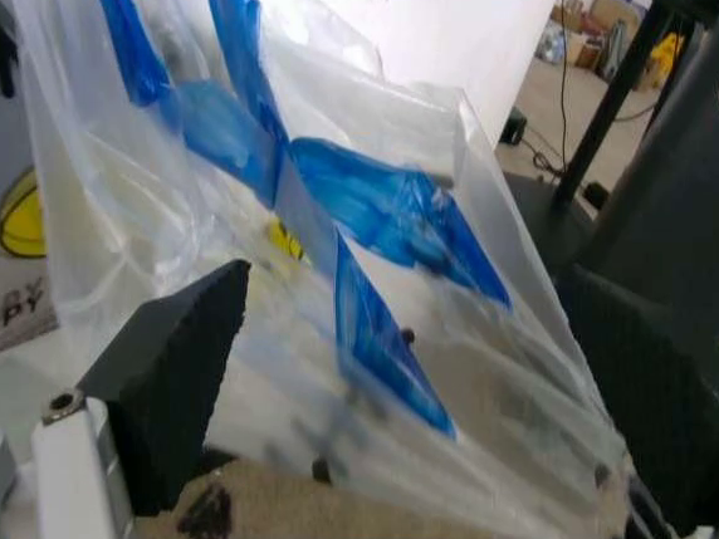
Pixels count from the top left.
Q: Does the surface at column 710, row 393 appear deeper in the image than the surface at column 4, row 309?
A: No
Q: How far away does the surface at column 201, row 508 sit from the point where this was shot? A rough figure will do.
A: Approx. 53 centimeters
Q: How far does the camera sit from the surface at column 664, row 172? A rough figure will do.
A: Approx. 54 centimeters
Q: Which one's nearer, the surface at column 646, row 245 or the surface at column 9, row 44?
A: The surface at column 9, row 44
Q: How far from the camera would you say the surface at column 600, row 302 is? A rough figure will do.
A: Approx. 11 centimeters
